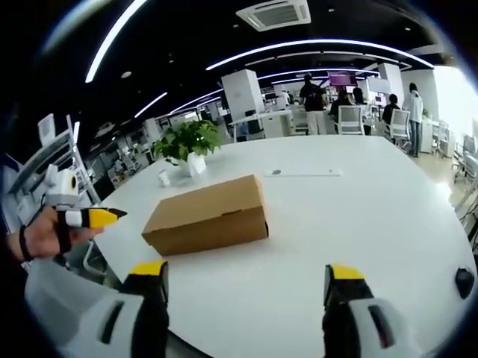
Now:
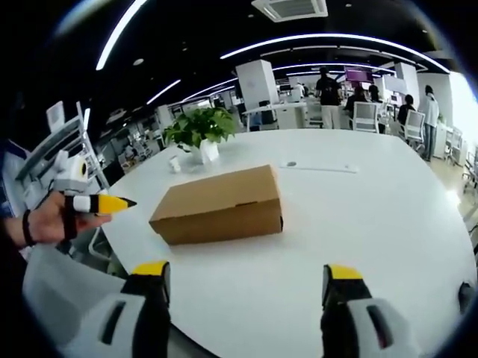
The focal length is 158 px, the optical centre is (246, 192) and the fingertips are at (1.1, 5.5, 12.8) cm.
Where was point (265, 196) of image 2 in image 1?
[249, 205]
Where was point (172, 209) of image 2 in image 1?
[163, 221]
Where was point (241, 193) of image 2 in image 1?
[227, 203]
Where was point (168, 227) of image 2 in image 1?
[160, 239]
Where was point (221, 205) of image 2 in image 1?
[208, 215]
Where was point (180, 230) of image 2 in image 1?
[171, 241]
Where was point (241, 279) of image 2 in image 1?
[231, 284]
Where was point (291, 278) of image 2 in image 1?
[281, 281]
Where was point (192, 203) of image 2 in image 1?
[181, 215]
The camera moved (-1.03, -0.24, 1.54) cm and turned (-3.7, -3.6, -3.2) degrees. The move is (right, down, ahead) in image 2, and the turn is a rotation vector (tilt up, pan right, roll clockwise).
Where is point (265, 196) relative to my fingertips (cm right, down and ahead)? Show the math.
Match in image 1: (249, 205)
Lens distortion: small
Without the rotation = (249, 205) rotated by (3.7, 3.6, 3.2) degrees = (258, 195)
Disparity in x = 258 - 265 = -7 px, too small to triangulate
Estimated depth: about 28.4 cm
Right of the camera: about 3.4 cm
Down from the camera: about 0.9 cm
From the fingertips = (right, down, depth) - fingertips = (3.4, 0.9, 28.4) - (1.1, 5.5, 12.8) = (2.3, -4.6, 15.6) cm
Is that point where the fingertips would close? no
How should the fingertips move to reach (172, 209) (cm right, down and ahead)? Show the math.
Match in image 1: (163, 221)
Lens distortion: too large to triangulate
Estimated depth: about 32.4 cm
Right of the camera: about -16.4 cm
Down from the camera: about 4.0 cm
From the fingertips = (right, down, depth) - fingertips = (-16.4, 4.0, 32.4) - (1.1, 5.5, 12.8) = (-17.5, -1.5, 19.6) cm
Is that point where the fingertips would close? no
